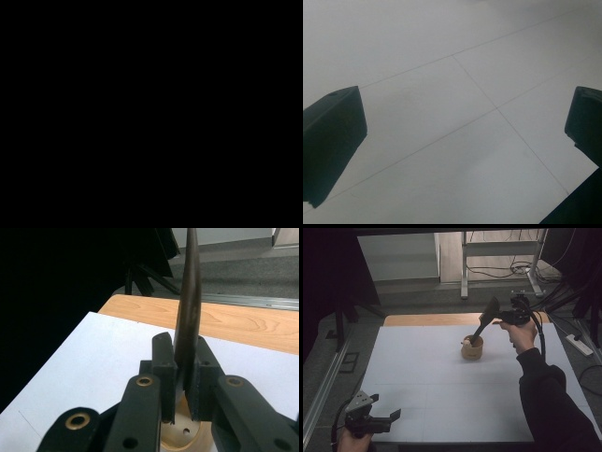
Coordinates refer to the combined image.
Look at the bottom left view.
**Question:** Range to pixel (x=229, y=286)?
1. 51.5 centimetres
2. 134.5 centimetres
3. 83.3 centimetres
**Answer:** 2.

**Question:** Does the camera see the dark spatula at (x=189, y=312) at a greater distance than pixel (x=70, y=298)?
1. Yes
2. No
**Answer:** 2.

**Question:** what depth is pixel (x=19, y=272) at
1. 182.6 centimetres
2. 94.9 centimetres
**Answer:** 2.

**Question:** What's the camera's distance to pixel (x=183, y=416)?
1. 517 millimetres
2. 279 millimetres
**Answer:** 2.

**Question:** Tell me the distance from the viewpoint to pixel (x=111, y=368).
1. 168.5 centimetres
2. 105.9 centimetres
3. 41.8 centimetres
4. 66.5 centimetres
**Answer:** 3.

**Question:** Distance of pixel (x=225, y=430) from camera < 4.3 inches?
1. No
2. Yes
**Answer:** 2.

